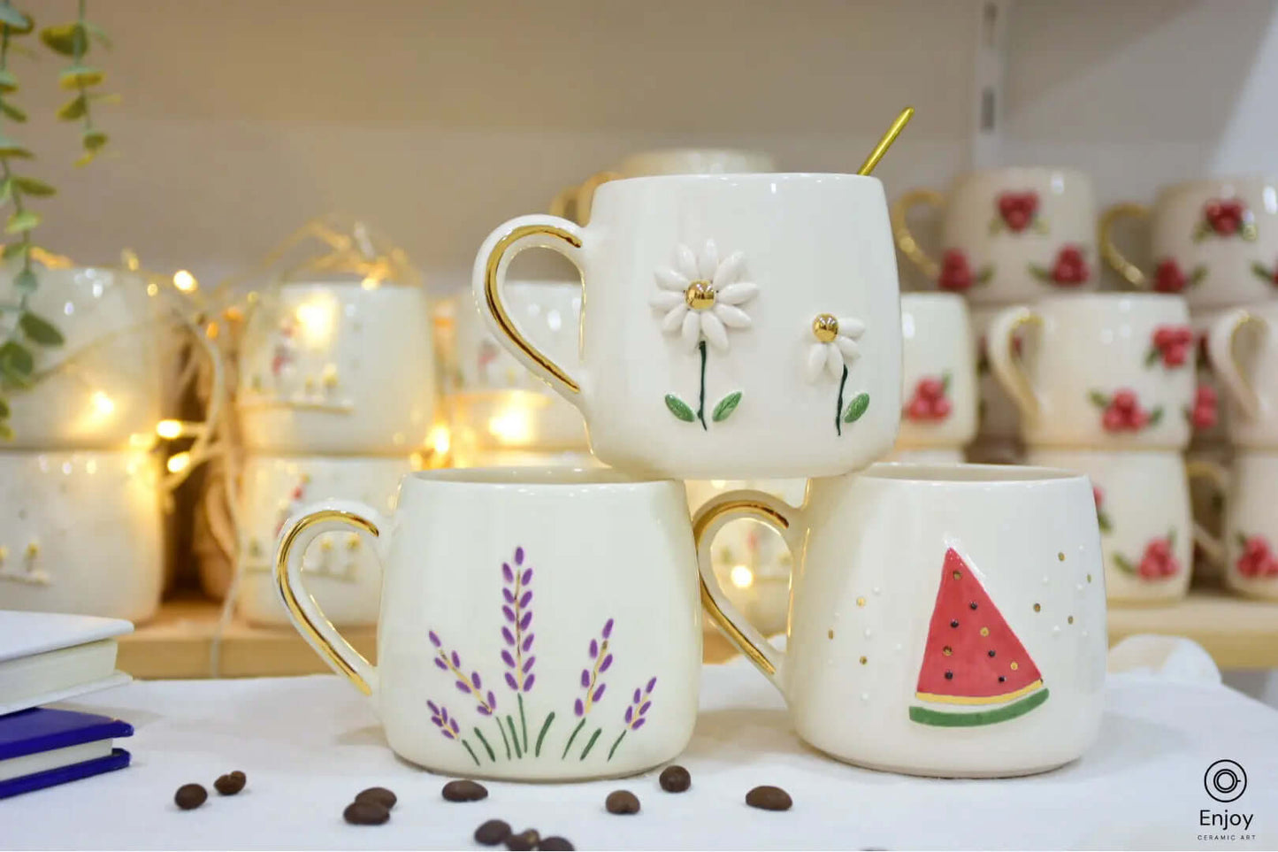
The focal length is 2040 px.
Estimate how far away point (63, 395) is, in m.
0.87
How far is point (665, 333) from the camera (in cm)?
60.7
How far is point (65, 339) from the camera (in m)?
0.86
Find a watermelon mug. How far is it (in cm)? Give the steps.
Pixel: (935, 614)
Opposite edges: (700, 561), (1103, 656)
Size in pixels = sqrt((1103 - 700)^2 + (656 - 561)^2) = 414 px
Real size: about 12.4 cm
Depth = focal length * real size / size in pixels = 2040 * 12.4 / 414 = 61.1 cm
